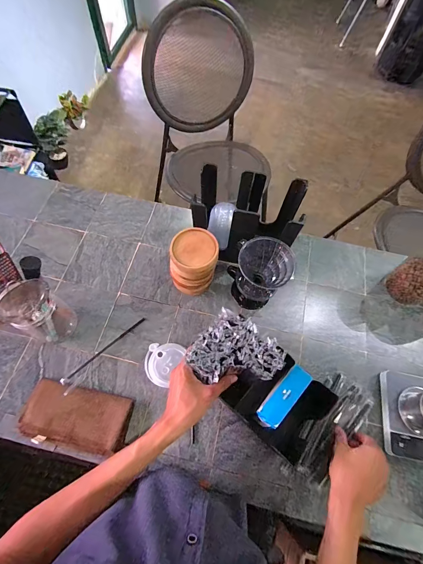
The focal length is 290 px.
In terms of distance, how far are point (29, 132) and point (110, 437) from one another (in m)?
2.022

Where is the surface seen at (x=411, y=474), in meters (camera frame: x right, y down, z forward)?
(0.389, 0.375, 0.556)

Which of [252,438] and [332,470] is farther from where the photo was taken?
[252,438]

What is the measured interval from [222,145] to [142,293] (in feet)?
3.201

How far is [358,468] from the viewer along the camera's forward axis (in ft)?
1.534

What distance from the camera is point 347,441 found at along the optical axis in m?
0.548

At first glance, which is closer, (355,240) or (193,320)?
(193,320)

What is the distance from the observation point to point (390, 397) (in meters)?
0.594

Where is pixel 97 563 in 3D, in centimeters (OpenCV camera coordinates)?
(-11.9, 29.5, 29.8)

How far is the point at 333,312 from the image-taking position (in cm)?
70.0

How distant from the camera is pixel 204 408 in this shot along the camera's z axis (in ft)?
1.566

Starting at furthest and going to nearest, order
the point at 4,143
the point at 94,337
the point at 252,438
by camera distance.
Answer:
the point at 4,143 > the point at 94,337 > the point at 252,438

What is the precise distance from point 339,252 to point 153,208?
1.775ft

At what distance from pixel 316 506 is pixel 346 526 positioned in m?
0.121

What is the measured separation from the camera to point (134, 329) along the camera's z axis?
0.659 metres

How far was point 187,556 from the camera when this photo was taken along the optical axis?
0.316 metres

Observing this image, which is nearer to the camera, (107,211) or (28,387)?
(28,387)

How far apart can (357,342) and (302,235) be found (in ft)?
1.043

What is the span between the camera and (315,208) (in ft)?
8.130

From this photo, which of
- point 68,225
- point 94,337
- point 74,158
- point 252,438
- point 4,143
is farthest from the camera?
point 74,158

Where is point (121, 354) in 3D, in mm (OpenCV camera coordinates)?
(-199, 160, 634)

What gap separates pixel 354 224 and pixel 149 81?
5.466 ft

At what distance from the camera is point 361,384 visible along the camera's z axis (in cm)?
62.4
